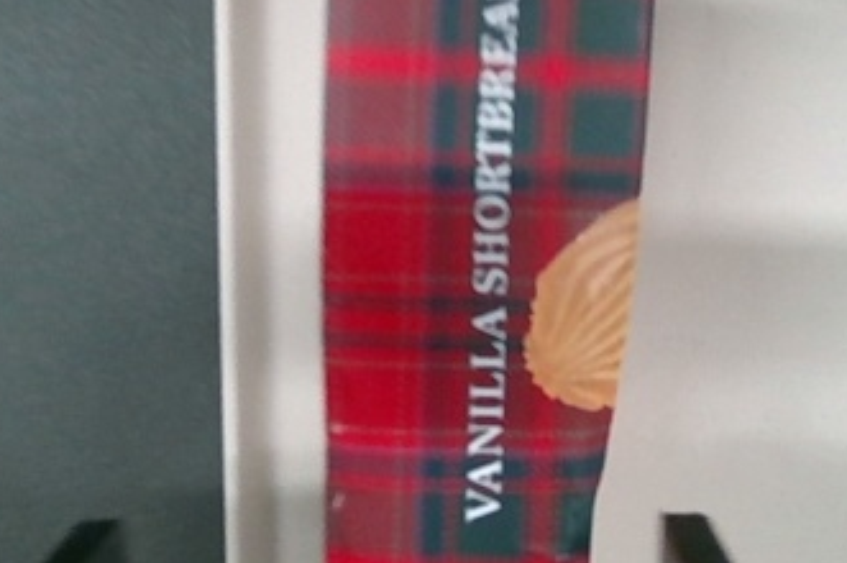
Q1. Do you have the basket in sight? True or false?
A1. False

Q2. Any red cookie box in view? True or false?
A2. True

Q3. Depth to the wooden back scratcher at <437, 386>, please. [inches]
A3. I can't tell, because I don't see any wooden back scratcher.

